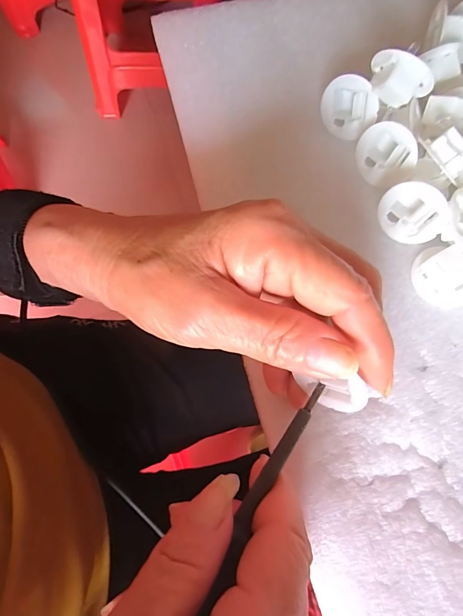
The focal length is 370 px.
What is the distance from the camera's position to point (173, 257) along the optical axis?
0.138 m

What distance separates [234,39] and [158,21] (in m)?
0.051

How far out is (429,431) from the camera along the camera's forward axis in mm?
174

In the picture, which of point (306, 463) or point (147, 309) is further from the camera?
point (306, 463)

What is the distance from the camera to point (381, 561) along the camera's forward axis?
0.157 meters

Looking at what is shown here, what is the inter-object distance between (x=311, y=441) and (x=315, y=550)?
1.76 inches

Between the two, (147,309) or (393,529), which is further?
(393,529)

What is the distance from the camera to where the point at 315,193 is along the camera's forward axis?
0.221 m

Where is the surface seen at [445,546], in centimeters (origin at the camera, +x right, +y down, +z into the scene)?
(9.3, 10.4, 16.0)

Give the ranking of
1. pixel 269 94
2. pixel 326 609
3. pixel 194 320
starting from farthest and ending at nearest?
pixel 269 94 → pixel 326 609 → pixel 194 320

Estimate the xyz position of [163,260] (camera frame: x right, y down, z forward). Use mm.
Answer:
(-25, -18, 138)

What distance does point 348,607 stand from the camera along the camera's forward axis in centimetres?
15.3

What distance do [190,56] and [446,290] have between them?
0.681ft

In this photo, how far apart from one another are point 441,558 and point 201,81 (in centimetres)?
28.1

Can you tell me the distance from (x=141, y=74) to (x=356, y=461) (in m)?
1.174

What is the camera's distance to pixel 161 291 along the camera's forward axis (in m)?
0.136

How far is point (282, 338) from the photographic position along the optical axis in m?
0.133

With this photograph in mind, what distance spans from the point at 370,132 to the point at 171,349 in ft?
0.826

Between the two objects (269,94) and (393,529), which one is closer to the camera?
(393,529)

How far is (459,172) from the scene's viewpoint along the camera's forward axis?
183mm

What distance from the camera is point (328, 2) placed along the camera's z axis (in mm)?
245

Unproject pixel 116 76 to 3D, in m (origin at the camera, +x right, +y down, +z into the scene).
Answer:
(-0.325, -0.652, 1.046)

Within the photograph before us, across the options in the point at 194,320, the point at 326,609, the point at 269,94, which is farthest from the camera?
the point at 269,94
